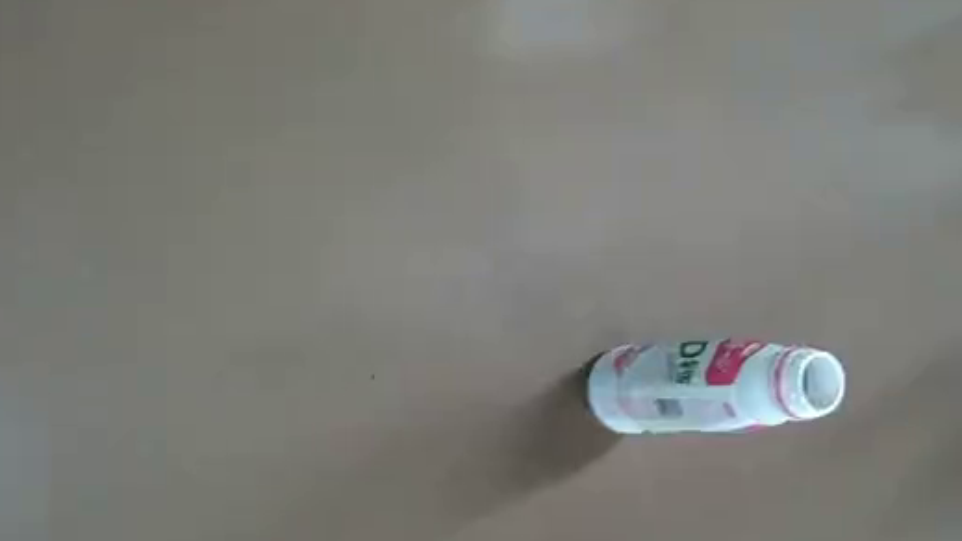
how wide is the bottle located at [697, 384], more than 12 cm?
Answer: No
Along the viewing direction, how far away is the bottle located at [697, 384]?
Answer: Depth: 43.4 cm.
